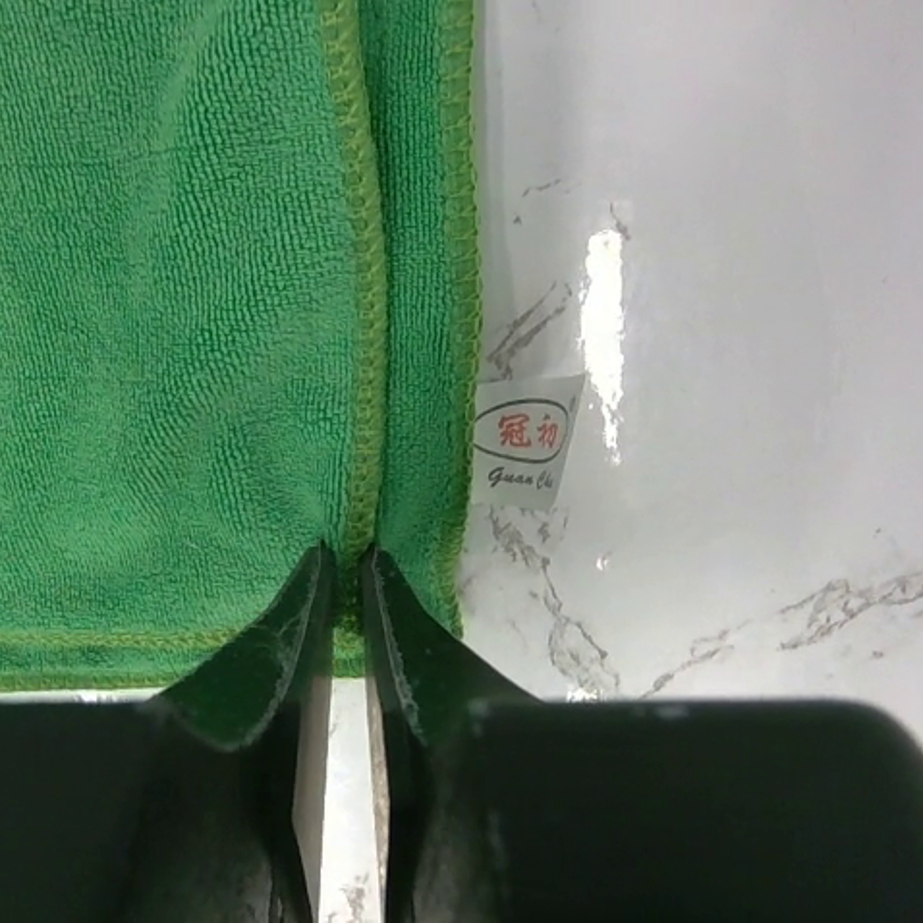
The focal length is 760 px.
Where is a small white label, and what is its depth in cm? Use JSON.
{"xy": [524, 419], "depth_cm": 14.2}
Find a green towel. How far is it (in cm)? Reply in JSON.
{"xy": [112, 304], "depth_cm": 13.6}
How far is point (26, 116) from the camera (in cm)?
12.6
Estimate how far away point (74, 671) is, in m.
0.176
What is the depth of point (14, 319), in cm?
14.1
